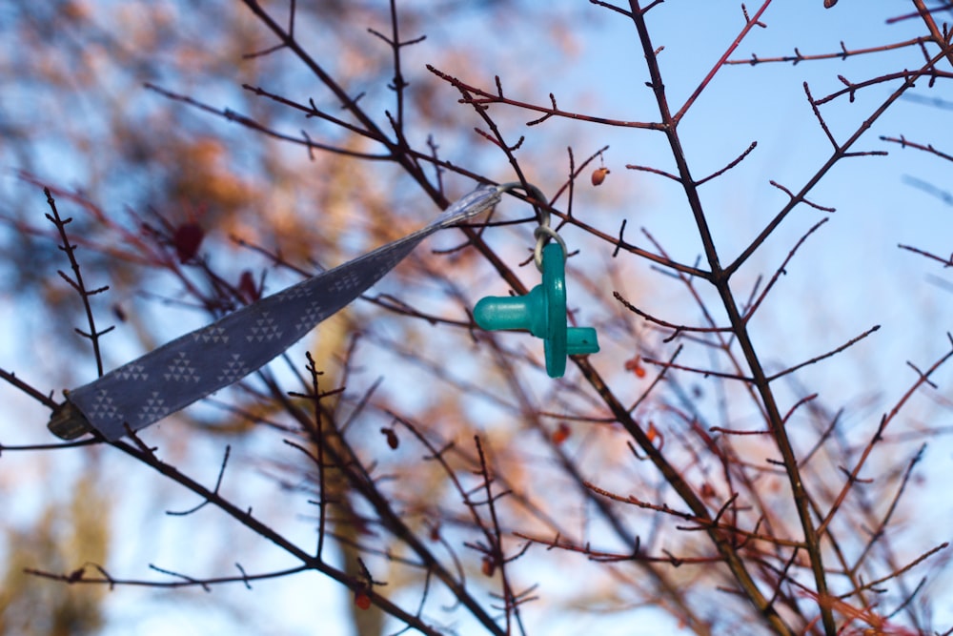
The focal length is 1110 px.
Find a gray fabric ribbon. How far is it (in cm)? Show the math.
Location: (236, 341)
Edges: (57, 433), (499, 196)
Size in pixels = √((499 - 57)² + (433 - 196)²) = 502 px
Physical size ≈ 17.0 cm
Distance from the camera = focal length × physical size / size in pixels = 1110 × 17.0 / 502 = 37.6 cm
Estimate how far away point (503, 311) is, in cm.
36.8
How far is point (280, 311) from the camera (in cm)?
38.0
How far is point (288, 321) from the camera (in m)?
0.382
